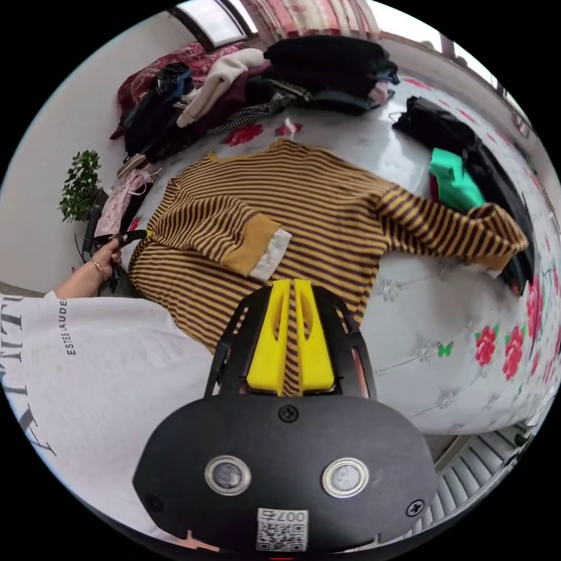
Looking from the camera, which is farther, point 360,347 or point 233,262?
point 233,262

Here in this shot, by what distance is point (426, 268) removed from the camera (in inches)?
7.00

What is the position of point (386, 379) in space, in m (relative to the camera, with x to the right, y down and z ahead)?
(0.136, 0.126, 0.164)

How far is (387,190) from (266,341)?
254mm

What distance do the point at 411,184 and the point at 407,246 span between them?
13.2cm

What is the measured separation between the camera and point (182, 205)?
0.316 m

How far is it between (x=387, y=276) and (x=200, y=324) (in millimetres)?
288

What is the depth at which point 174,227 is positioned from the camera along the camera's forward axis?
12.35 inches

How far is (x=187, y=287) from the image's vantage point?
0.268m

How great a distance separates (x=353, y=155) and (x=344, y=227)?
0.176m

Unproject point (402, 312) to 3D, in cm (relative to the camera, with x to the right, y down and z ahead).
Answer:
(15.8, 4.0, 17.8)

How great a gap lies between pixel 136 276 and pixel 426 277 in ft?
1.981

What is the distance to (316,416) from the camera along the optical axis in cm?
4.1

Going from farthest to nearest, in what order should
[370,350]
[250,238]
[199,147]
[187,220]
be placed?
[199,147] → [187,220] → [250,238] → [370,350]

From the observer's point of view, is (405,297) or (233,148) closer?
(405,297)

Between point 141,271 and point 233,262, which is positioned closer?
point 233,262

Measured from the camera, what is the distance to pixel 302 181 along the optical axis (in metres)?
0.250

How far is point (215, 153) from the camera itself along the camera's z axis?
36.1 centimetres

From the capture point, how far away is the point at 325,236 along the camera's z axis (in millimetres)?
219

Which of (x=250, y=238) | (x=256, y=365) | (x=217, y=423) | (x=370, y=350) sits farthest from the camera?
(x=250, y=238)

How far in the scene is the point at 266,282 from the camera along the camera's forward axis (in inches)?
9.05

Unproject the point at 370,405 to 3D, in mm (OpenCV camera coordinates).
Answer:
(31, 42, 42)

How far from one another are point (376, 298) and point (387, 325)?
39 millimetres
